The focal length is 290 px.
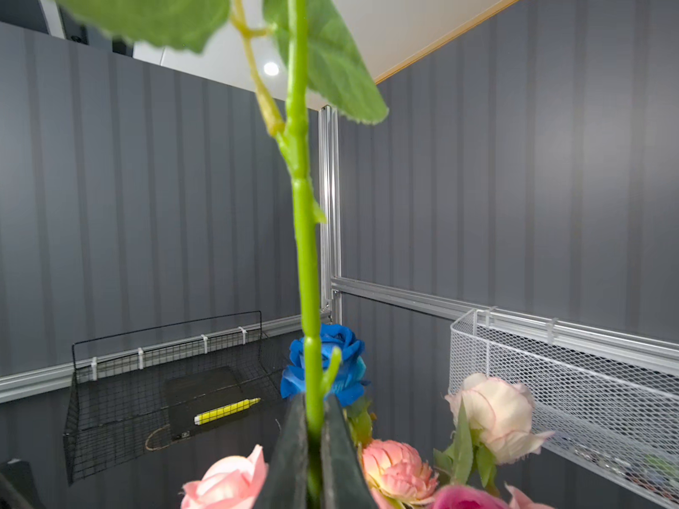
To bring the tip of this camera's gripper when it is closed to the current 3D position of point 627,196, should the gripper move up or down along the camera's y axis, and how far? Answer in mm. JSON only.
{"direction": "up", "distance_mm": 119}

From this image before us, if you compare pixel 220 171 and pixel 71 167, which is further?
pixel 220 171

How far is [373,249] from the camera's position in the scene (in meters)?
0.744

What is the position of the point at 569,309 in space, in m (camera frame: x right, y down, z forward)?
(0.336, 0.074, 0.452)

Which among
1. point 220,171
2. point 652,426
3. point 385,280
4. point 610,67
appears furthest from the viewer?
point 385,280

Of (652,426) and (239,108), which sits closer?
(652,426)

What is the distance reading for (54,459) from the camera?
48.6 cm

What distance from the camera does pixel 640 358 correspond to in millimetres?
384

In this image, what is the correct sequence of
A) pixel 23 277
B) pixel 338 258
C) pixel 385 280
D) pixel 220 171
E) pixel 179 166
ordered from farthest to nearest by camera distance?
pixel 338 258 > pixel 385 280 > pixel 220 171 > pixel 179 166 > pixel 23 277

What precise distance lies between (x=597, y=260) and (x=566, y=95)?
0.224 m

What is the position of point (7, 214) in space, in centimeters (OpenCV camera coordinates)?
(-55.0, -6.2, 42.5)

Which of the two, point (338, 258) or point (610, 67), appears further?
point (338, 258)

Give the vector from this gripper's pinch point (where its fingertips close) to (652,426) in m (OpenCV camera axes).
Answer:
(0.367, 0.136, 0.270)

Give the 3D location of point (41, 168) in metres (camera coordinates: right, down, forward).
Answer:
(-0.515, -0.140, 0.448)

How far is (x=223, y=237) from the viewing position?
0.653 meters

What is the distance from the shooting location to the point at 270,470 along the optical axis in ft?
0.203

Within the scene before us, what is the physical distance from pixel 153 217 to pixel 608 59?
773 millimetres

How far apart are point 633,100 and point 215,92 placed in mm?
713

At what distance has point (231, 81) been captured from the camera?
2.080 ft

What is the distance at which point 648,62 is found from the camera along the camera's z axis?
375 millimetres

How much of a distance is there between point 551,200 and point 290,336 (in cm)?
62.6

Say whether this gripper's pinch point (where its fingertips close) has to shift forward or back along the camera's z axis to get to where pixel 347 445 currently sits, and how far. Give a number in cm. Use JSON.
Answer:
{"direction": "back", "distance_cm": 2.2}

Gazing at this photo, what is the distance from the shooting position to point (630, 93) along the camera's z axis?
1.270 ft

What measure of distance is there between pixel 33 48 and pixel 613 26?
0.870 metres

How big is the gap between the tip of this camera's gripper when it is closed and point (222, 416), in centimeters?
53.2

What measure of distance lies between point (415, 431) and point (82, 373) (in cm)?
69.2

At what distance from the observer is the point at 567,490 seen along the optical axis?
0.477 meters
